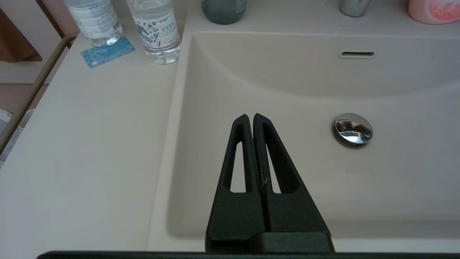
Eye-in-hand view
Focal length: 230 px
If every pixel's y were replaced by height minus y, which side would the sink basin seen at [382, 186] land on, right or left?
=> right
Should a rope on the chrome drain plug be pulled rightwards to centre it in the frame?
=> no
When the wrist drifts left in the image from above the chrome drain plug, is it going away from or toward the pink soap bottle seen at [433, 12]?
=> away from
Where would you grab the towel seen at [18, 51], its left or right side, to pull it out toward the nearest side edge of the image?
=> left
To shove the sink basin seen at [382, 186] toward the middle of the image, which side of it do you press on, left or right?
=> right
